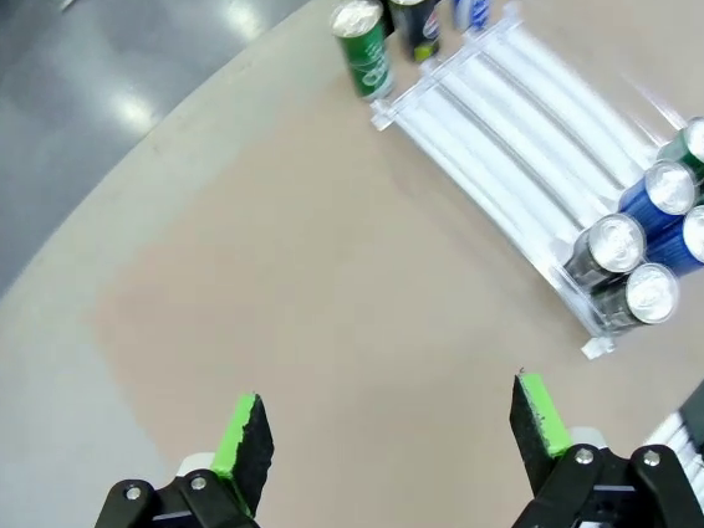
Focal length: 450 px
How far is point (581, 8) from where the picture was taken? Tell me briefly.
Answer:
Around 20.0 inches.
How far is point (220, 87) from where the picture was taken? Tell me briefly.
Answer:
Around 66.3 inches.
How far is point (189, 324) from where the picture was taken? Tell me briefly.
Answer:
Around 20.9 inches.
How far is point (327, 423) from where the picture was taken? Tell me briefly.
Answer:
Around 18.8 inches.
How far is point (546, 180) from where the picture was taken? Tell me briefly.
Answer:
Around 18.7 inches.
